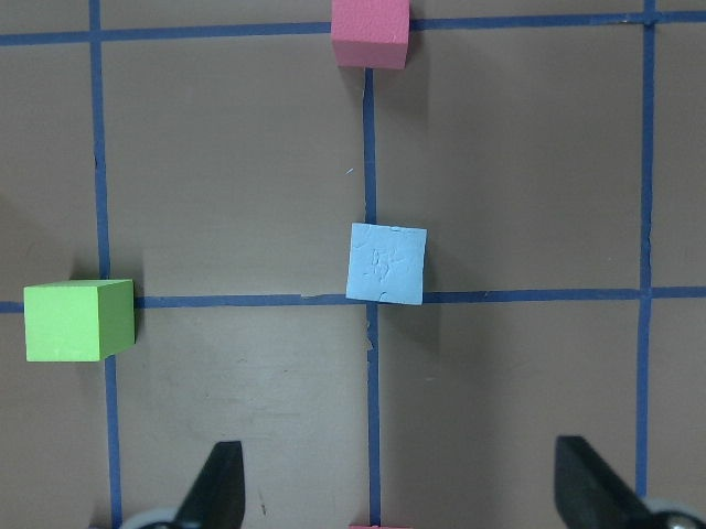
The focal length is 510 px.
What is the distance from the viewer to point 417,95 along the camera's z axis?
44.8cm

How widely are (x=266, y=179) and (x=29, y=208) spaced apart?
218 millimetres

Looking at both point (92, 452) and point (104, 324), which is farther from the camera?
point (92, 452)

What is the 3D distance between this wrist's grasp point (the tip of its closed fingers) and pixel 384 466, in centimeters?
33.0

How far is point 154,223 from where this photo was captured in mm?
460

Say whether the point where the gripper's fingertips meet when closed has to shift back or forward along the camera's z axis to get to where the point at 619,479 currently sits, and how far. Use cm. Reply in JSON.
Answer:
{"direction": "back", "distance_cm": 4.1}

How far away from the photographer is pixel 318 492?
46.8cm

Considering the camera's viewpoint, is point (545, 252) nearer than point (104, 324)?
No

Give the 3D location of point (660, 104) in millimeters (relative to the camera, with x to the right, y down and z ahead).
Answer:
(263, -141, 441)

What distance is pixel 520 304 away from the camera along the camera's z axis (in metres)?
0.45

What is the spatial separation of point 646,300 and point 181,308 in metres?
0.41

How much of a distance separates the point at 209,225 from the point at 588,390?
1.213ft

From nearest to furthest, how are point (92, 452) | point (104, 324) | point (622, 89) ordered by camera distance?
1. point (104, 324)
2. point (622, 89)
3. point (92, 452)

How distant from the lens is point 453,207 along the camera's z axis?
1.482 feet

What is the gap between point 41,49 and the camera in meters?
0.46

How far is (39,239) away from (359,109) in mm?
312

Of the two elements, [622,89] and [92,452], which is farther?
[92,452]

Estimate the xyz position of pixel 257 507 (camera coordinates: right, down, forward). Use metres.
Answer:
(-0.091, 0.222, 0.471)

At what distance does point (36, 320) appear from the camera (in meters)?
0.41

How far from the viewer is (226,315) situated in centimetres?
46.3

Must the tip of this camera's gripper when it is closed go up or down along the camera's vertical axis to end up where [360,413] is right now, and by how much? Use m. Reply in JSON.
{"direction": "down", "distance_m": 0.076}

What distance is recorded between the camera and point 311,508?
469mm

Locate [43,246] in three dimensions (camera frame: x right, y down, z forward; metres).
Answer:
(-0.284, -0.018, 0.464)

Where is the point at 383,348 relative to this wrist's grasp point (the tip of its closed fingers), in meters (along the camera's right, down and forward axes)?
(0.012, 0.017, 0.300)

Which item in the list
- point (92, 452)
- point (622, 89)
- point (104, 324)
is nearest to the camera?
point (104, 324)

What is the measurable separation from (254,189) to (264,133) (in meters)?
0.05

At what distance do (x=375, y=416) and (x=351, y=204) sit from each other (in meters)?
0.19
